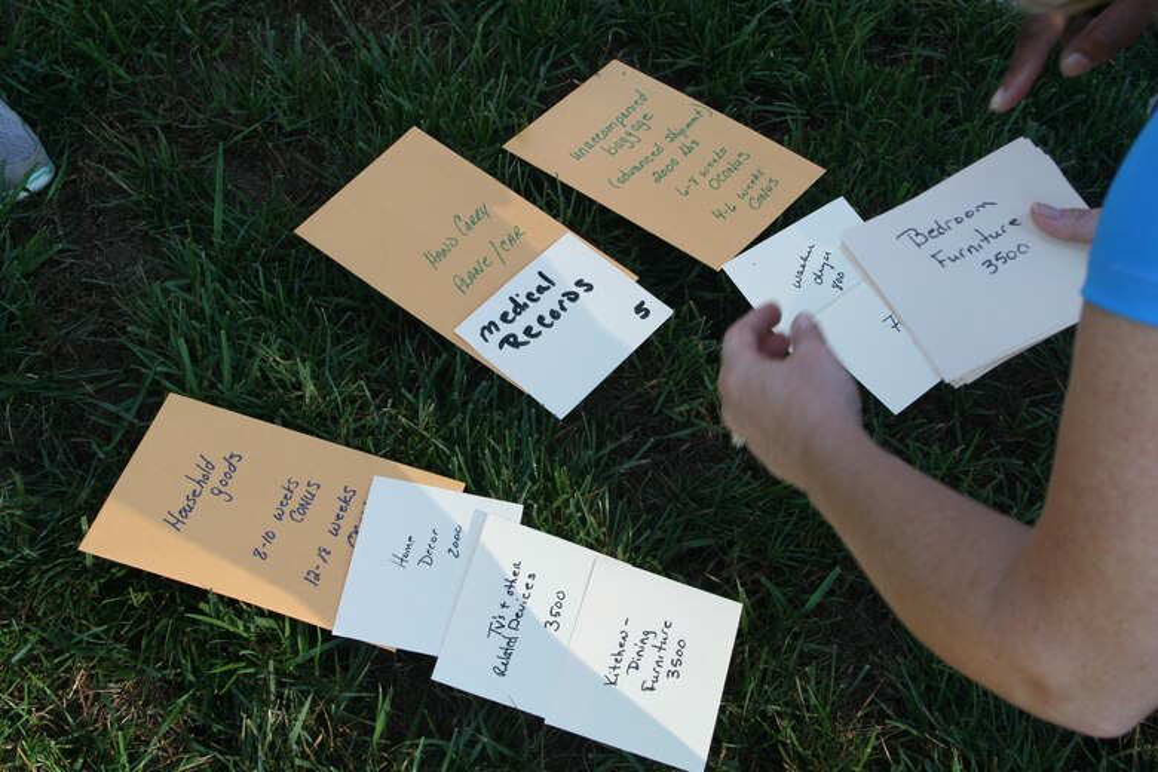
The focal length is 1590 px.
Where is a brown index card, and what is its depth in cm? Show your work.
Pixel: (244, 508)
Edges: (110, 496), (460, 487)
Apparent span = sqrt((460 - 110)^2 + (496 - 487)^2) = 350 px
Physical span ≈ 27.4 cm
Distance from the camera = focal length * physical span / apparent span = 1590 * 27.4 / 350 = 124.5 cm
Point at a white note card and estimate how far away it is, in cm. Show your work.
Pixel: (976, 263)
Edges: (907, 328), (1065, 180)
Apparent span = sqrt((1065 - 907)^2 + (328 - 180)^2) = 216 px
Physical span ≈ 18.0 cm
Distance from the camera = focal length * physical span / apparent span = 1590 * 18.0 / 216 = 132.5 cm
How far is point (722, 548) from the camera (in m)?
1.270
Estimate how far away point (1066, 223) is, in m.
1.325
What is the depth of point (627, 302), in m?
1.338
